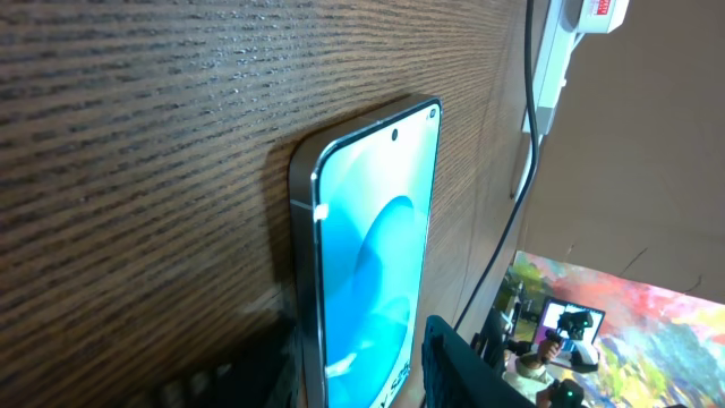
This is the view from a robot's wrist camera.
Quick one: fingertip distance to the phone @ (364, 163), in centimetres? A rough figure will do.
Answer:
About 4 centimetres from the phone @ (364, 163).
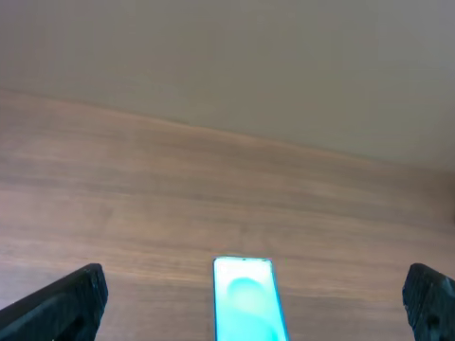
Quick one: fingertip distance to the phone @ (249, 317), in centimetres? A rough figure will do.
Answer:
About 23 centimetres from the phone @ (249, 317).
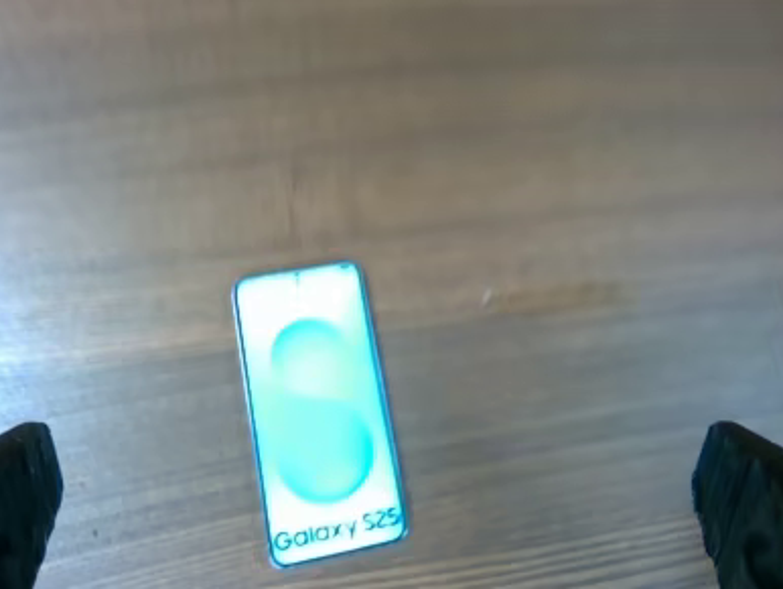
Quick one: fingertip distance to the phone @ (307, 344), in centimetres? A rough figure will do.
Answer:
About 26 centimetres from the phone @ (307, 344).
